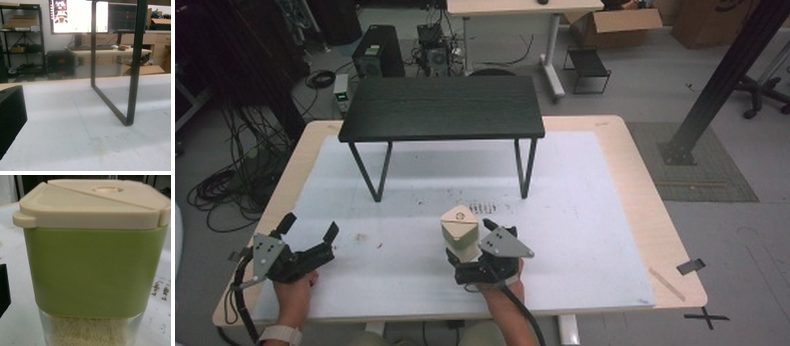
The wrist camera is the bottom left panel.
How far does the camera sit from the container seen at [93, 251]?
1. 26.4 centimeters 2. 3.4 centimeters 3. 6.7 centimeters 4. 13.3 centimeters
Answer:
3
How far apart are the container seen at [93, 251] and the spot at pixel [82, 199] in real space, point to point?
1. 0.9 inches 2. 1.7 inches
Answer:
1
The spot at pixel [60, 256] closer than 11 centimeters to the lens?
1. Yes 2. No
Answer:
1
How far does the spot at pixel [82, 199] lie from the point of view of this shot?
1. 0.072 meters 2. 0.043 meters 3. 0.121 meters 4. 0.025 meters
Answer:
1
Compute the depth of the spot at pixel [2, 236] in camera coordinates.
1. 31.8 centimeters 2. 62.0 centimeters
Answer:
1
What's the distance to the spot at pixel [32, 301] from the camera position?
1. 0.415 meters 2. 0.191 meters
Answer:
2
